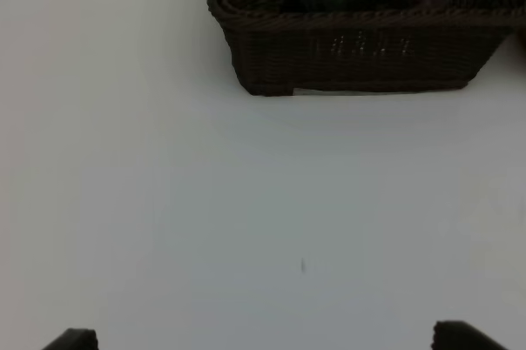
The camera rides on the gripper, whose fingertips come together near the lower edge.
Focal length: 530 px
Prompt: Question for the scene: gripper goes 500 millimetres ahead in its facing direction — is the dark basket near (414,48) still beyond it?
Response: No

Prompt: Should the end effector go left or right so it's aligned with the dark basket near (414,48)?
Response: The answer is right.

